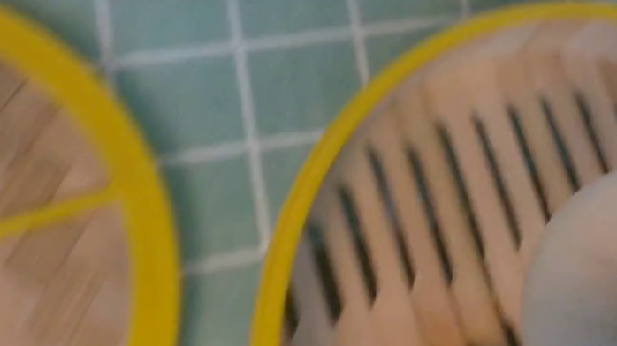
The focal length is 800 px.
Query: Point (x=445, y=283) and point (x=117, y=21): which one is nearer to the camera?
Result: point (x=445, y=283)
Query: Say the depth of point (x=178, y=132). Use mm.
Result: 313mm
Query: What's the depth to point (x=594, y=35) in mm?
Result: 288mm
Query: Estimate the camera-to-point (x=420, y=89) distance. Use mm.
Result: 291mm
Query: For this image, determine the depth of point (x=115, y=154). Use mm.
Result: 290mm
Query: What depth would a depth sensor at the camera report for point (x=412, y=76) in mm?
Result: 271mm
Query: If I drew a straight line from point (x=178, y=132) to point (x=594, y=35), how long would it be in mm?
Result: 162mm
